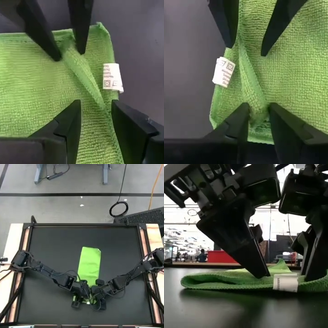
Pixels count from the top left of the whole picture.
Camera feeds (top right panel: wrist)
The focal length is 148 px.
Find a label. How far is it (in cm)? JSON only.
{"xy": [223, 72], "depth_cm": 11.8}
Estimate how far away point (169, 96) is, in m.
0.142
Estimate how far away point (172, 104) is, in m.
0.140
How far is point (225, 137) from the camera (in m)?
0.057
